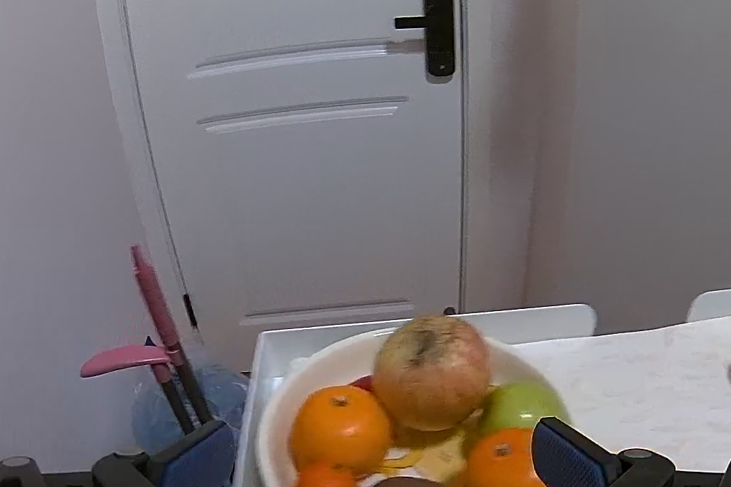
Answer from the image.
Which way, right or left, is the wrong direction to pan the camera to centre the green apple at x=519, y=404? left
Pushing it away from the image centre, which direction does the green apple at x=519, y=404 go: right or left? right
